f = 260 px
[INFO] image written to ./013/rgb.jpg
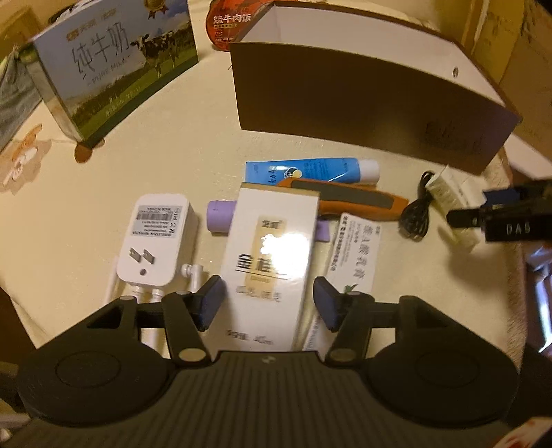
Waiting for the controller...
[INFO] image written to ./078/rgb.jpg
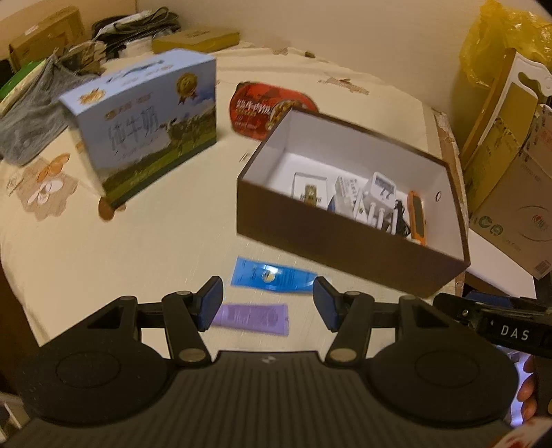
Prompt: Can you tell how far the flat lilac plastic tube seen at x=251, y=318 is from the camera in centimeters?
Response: roughly 30.7 centimetres

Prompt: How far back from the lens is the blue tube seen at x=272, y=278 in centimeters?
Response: roughly 35.4 centimetres

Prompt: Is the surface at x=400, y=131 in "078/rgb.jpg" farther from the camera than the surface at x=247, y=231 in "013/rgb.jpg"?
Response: yes

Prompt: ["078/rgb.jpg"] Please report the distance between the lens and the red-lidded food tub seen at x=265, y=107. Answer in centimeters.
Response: roughly 52.2 centimetres

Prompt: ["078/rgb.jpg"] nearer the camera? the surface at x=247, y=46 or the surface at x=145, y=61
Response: the surface at x=145, y=61

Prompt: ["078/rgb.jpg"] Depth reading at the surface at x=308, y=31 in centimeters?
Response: roughly 95.0 centimetres

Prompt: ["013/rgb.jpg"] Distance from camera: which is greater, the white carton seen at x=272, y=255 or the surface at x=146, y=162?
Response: the surface at x=146, y=162

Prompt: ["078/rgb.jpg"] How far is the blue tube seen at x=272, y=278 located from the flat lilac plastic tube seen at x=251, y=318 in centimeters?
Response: roughly 6.8 centimetres

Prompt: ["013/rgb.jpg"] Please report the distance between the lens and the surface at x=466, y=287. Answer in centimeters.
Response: roughly 19.7 centimetres

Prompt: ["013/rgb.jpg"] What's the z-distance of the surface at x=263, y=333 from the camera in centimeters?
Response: roughly 14.3 centimetres

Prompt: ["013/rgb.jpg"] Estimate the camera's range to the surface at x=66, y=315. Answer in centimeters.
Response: roughly 19.4 centimetres

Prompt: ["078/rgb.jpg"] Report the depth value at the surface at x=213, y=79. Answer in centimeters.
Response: roughly 42.5 centimetres

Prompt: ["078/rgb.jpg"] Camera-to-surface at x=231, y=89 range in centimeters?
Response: roughly 73.6 centimetres

